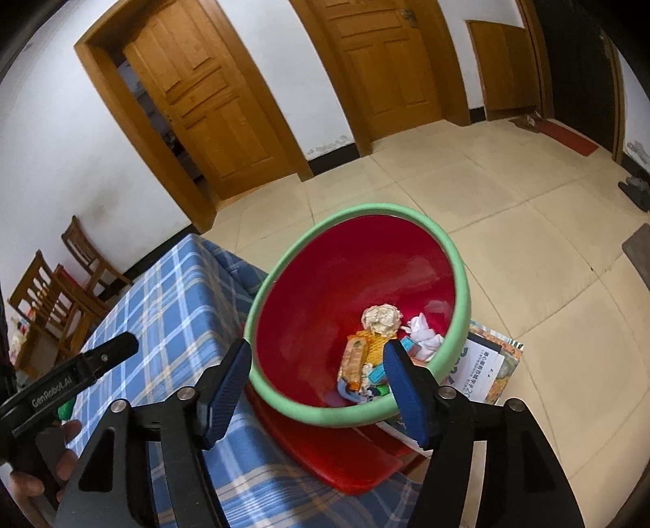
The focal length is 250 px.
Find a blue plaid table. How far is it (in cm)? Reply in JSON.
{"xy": [162, 308], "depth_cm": 31.6}
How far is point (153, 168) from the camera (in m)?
1.36
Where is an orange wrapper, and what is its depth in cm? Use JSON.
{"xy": [353, 359], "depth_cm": 40.7}
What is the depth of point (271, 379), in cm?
25.2
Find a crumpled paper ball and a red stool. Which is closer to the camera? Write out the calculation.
Crumpled paper ball: at (382, 319), depth ≈ 41.8 cm
Red stool: at (336, 451), depth ≈ 22.0 cm
Comparison: 22.0 < 41.8
Answer: red stool
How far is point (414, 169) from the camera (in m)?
1.27
